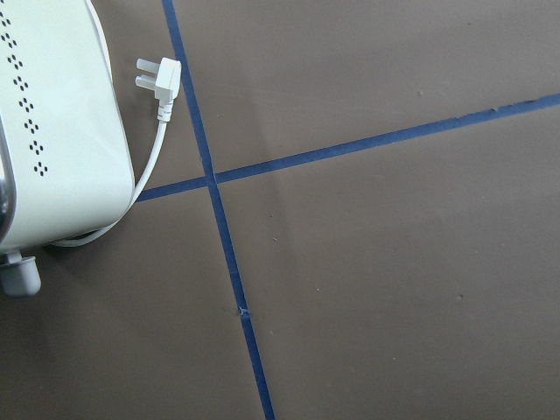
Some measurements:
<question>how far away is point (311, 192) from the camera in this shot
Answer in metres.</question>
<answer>0.387</answer>
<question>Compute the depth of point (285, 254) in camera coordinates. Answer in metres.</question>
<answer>0.396</answer>
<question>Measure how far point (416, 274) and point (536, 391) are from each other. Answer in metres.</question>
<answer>0.161</answer>
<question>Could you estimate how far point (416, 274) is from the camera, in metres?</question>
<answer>0.385</answer>
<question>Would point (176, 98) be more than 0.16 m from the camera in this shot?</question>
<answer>Yes.</answer>
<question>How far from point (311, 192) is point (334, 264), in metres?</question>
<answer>0.074</answer>
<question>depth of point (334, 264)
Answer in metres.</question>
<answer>0.392</answer>
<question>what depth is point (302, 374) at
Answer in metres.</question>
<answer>0.406</answer>
